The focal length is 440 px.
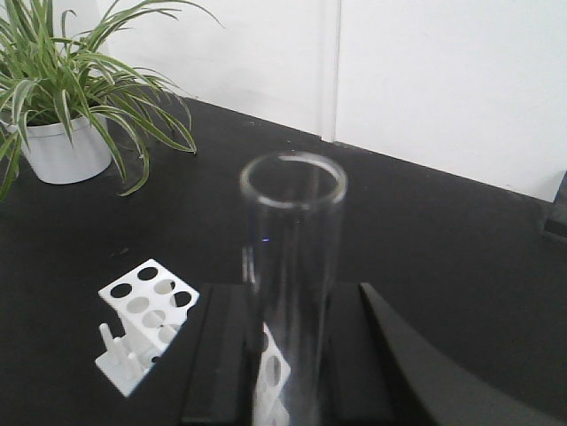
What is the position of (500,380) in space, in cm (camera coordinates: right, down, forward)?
(23.9, 20.0, 48.5)

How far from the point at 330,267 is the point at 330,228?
0.41 inches

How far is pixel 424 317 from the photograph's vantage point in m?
0.556

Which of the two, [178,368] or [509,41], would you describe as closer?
[178,368]

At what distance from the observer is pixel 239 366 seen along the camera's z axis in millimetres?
86

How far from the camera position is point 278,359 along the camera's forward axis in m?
0.099

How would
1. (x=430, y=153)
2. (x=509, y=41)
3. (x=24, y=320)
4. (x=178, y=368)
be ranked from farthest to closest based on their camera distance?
(x=430, y=153) > (x=509, y=41) > (x=24, y=320) > (x=178, y=368)

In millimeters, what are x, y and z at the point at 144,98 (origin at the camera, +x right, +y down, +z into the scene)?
(-270, -198, 864)

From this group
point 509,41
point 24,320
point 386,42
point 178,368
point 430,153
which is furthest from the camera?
point 430,153

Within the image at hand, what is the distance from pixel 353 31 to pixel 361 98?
12.6 centimetres

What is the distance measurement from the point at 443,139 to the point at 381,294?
0.357m

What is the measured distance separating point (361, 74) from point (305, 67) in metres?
0.126

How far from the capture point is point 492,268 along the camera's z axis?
622mm

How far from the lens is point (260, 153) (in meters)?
0.886

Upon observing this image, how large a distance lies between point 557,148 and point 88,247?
749 millimetres

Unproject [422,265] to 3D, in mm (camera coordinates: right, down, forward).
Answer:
(200, 96, 629)

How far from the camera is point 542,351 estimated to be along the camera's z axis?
20.22 inches

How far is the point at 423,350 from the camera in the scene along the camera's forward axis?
84 mm

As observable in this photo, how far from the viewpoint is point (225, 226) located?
0.708m

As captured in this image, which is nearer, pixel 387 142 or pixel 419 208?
pixel 419 208

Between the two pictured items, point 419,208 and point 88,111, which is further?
point 419,208

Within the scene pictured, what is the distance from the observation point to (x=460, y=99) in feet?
2.456

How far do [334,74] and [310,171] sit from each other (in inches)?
31.67
